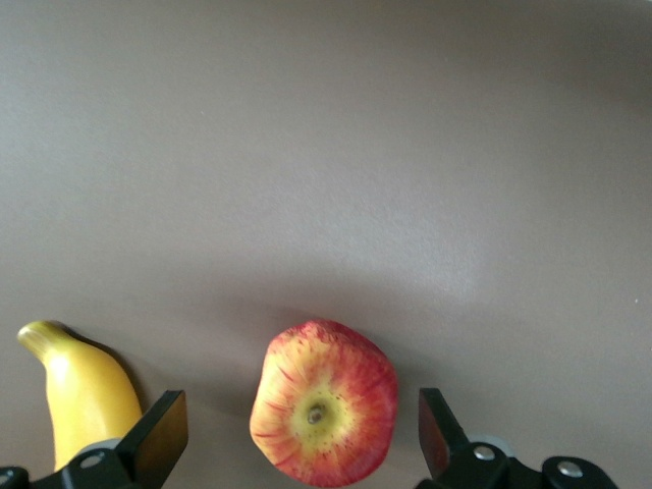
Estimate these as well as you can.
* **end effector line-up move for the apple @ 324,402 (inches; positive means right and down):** [0.3, 0.1]
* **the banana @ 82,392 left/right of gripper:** left
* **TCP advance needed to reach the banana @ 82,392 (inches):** 1.4
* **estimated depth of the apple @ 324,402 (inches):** 6.6
